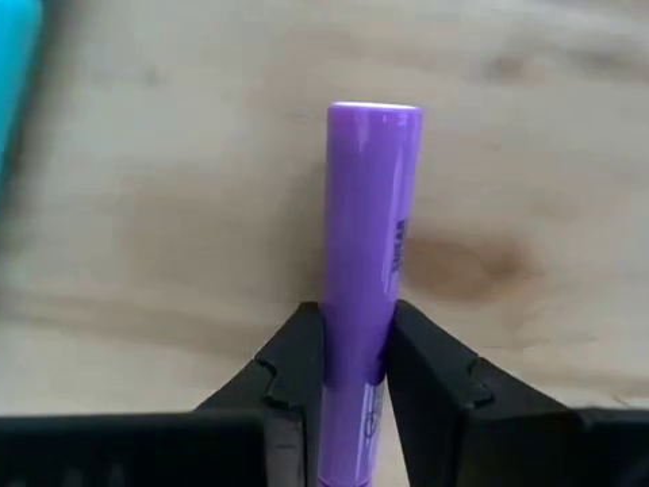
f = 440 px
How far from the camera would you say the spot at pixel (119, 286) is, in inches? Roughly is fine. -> Approximately 4 in.
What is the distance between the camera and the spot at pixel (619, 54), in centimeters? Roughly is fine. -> It's about 10 cm away.
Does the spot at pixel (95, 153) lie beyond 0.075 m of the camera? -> yes
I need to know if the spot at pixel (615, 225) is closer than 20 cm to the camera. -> yes
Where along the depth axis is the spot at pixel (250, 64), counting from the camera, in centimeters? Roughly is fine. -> 10 cm.
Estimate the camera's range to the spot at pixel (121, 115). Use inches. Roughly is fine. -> About 4 in from the camera.
